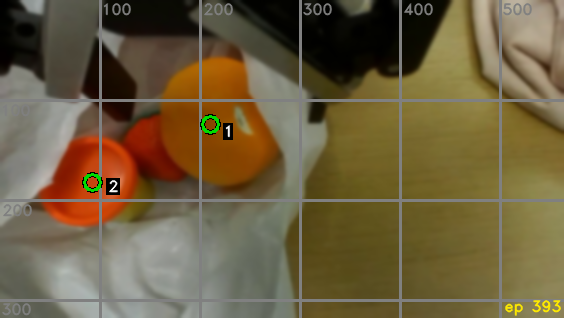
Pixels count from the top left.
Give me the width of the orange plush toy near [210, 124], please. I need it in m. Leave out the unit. 0.059
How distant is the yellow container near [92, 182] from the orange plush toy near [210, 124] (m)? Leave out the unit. 0.076
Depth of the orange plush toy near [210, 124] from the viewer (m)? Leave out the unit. 0.184
